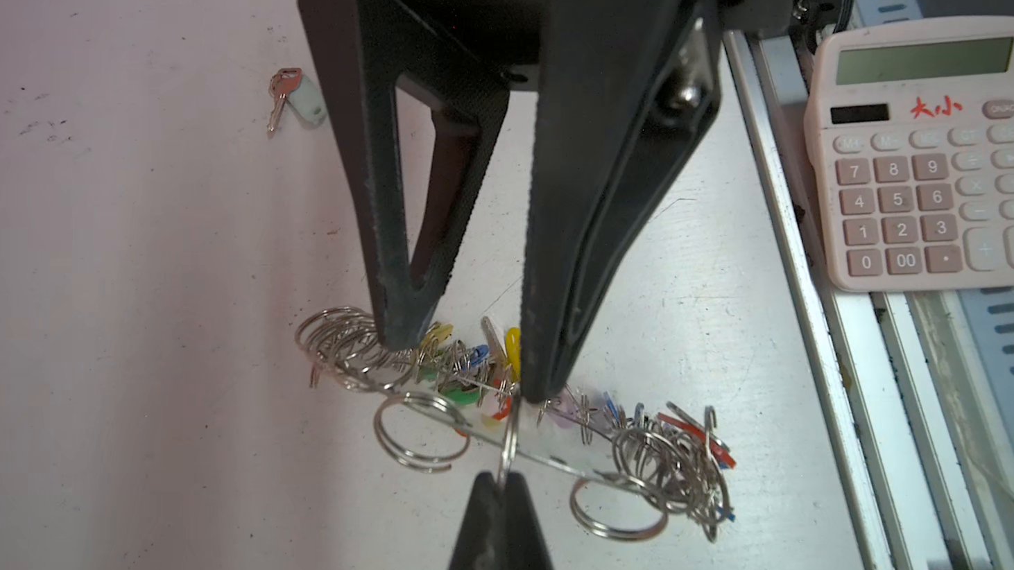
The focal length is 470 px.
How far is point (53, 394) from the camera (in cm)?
32.6
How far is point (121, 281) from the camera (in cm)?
34.1
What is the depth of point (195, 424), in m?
0.31
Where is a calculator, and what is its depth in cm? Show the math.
Location: (917, 119)
Opposite edges: (915, 21), (936, 289)
Apparent size = √((936 − 915)² + (289 − 21)²) = 269 px
Actual size ≈ 14.7 cm
Depth = focal length × actual size / apparent size = 470 × 14.7 / 269 = 25.7 cm
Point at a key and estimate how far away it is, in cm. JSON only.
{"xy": [288, 76], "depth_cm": 36.4}
